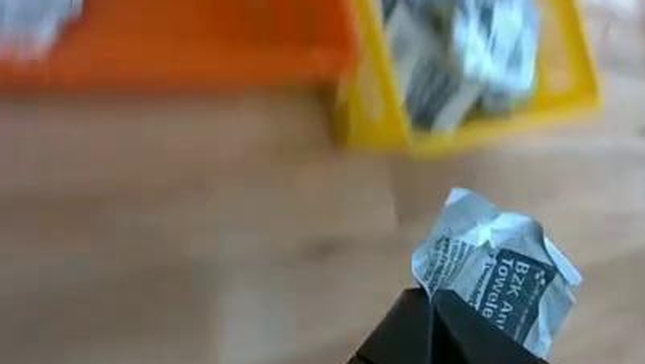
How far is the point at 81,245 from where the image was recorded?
0.586 feet

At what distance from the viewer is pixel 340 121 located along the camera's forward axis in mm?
241

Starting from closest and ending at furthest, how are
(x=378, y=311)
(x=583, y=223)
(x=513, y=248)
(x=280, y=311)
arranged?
(x=513, y=248)
(x=280, y=311)
(x=378, y=311)
(x=583, y=223)

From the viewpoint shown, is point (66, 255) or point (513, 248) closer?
point (513, 248)

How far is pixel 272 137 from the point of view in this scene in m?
0.23

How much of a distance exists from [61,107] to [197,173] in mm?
49

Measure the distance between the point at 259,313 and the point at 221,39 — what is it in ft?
0.36

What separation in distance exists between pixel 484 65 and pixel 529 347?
161 mm

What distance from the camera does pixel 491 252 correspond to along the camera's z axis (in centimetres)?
11.5

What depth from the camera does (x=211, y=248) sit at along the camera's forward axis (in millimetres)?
201

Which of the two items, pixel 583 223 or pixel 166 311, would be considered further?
pixel 583 223

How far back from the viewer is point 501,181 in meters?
0.30

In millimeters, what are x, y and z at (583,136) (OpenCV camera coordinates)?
(188, -34, 361)

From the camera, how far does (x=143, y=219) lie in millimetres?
191

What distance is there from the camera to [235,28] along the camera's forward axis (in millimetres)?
220

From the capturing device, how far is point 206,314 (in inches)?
7.70

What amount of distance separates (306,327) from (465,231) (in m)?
0.12

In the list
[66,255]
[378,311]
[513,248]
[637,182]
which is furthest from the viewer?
[637,182]

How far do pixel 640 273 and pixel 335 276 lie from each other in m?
0.29

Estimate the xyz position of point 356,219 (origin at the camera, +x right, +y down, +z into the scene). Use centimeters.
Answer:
(1.6, 1.8, 24.0)

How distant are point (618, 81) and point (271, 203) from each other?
0.33m

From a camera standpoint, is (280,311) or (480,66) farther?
(480,66)

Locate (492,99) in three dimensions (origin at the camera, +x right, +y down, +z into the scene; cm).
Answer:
(8.3, -4.1, 25.2)
